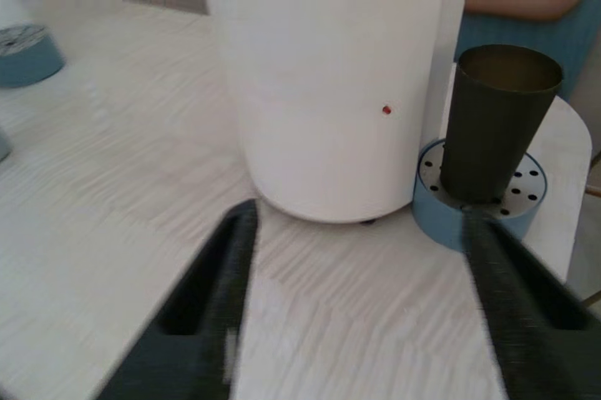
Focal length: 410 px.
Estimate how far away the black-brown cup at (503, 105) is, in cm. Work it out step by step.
Actual size ≈ 12.8 cm
Opposite edges: (487, 202), (514, 45)
Size in the image = √((514 − 487)² + (202 − 45)²) = 159 px
Depth = focal length × actual size ÷ size in the image = 410 × 12.8 ÷ 159 = 33.0 cm
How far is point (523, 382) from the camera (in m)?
0.09
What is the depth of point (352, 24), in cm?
26.1
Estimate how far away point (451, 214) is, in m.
0.36
